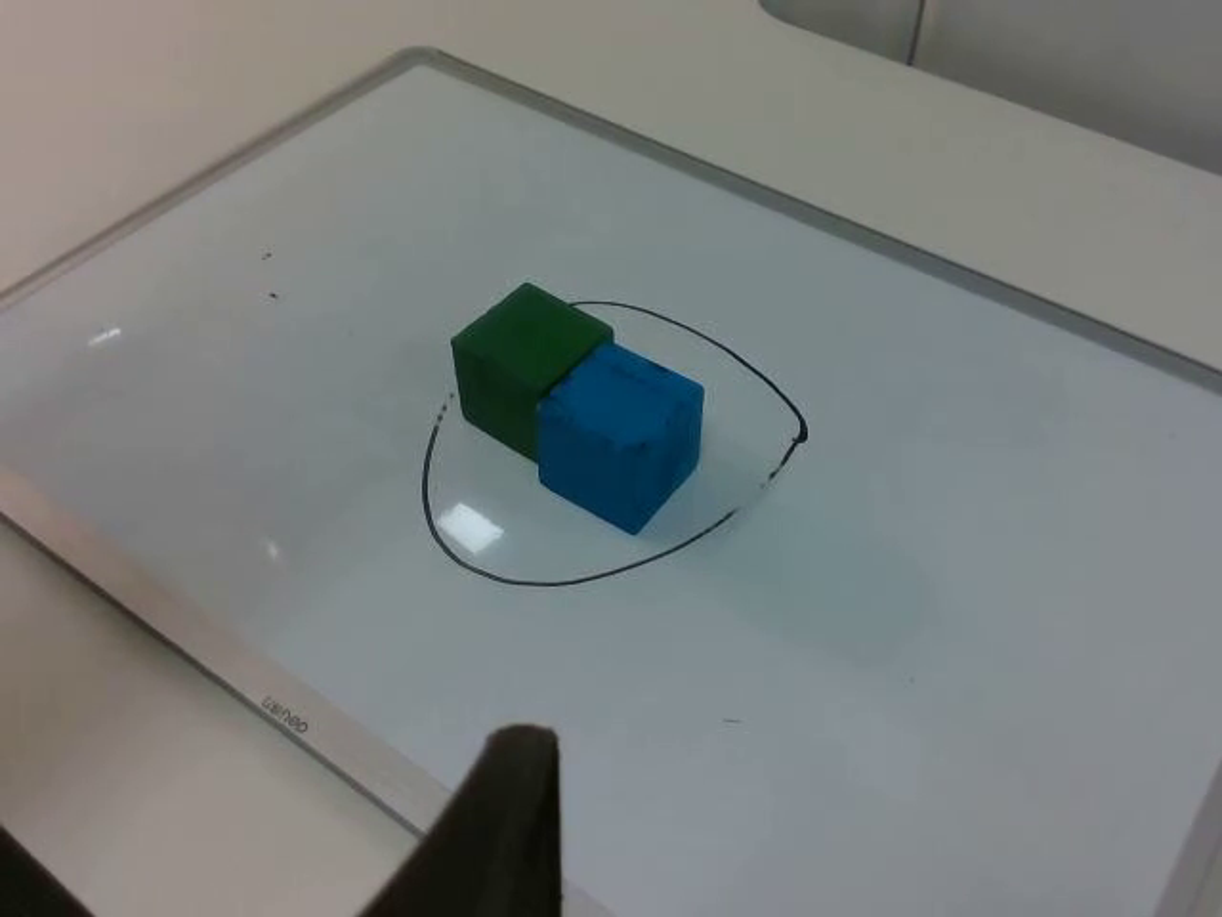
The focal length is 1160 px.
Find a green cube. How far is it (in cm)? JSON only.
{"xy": [524, 344], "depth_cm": 48.4}
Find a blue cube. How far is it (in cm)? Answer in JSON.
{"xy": [621, 419], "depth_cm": 45.7}
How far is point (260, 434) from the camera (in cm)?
51.5
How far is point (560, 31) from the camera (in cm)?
76.7
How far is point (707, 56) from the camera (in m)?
0.752
